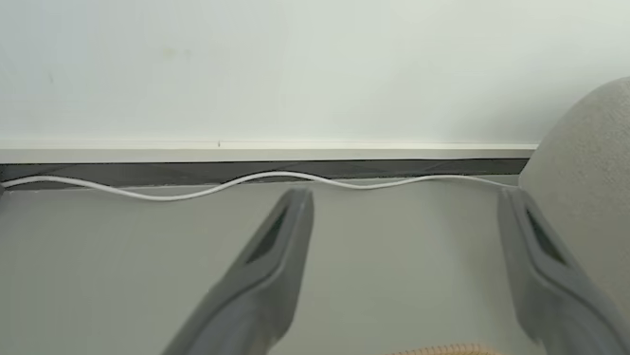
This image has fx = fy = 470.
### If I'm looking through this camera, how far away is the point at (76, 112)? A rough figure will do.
50 cm.

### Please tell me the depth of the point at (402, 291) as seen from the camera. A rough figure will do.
55 cm.

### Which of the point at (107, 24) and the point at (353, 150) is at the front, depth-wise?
The point at (107, 24).

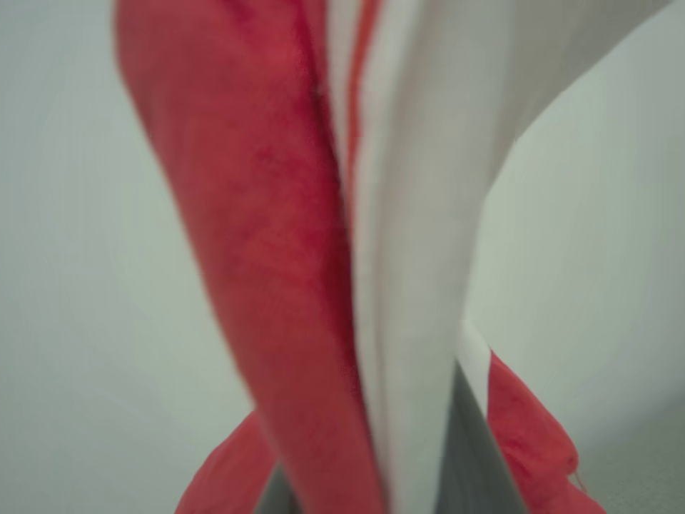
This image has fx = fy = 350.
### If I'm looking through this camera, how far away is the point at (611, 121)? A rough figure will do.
53 cm.

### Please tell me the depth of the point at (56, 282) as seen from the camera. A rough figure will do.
41 cm.

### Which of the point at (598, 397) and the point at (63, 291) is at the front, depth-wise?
The point at (63, 291).

